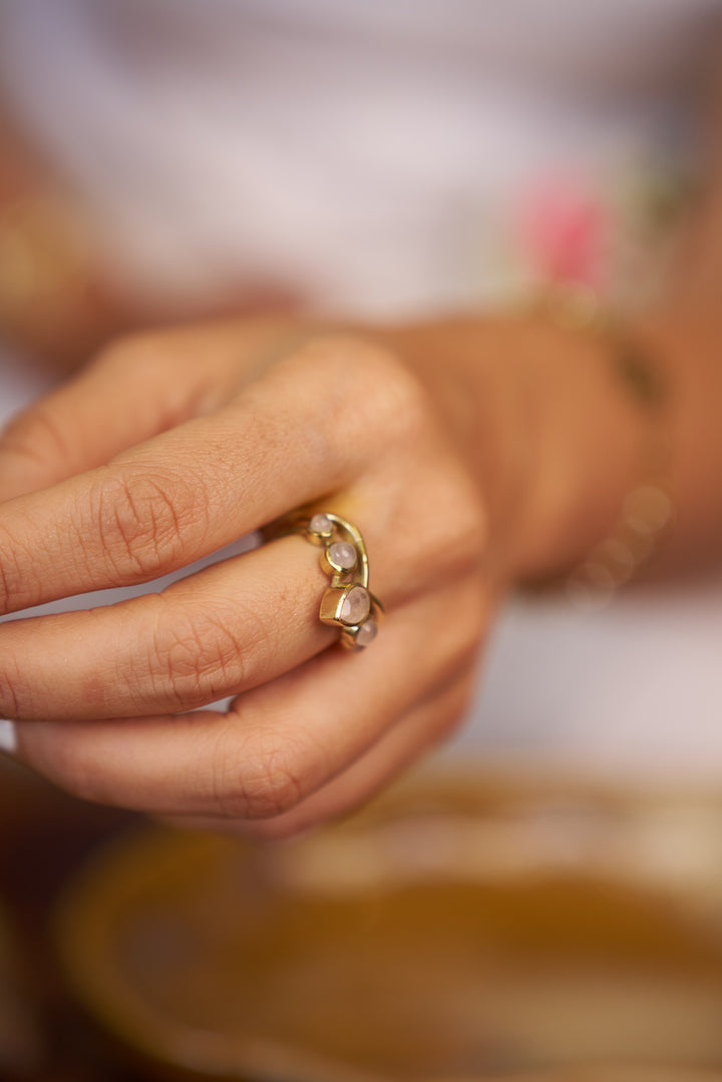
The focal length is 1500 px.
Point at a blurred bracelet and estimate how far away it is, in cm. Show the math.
Position in the image: (652, 454)
Opposite edges: (591, 294), (630, 579)
Apparent span = sqrt((630 - 591)^2 + (579 - 294)^2) = 288 px
Physical span ≈ 5.8 cm
Depth = focal length * physical span / apparent span = 1500 * 5.8 / 288 = 30.2 cm
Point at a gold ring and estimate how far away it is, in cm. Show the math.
Position in the image: (342, 575)
Opposite edges: (314, 512), (368, 644)
Apparent span = sqrt((368 - 314)^2 + (644 - 512)^2) = 143 px
Physical span ≈ 1.9 cm
Depth = focal length * physical span / apparent span = 1500 * 1.9 / 143 = 19.9 cm
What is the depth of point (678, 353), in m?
0.316
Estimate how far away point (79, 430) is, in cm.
21.0
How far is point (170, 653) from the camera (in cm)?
19.2
